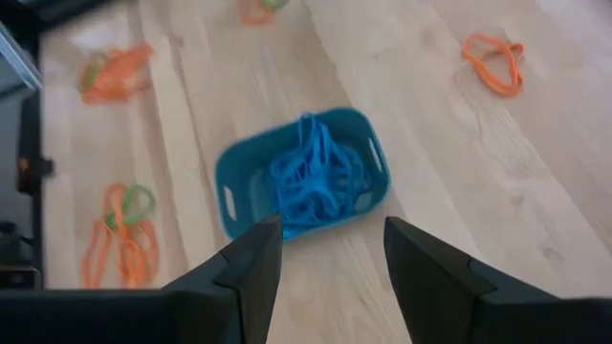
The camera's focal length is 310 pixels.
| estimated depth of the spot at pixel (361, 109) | 35 cm. |
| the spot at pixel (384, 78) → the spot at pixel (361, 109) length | 5 cm. |
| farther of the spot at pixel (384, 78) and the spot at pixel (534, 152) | The spot at pixel (384, 78). |
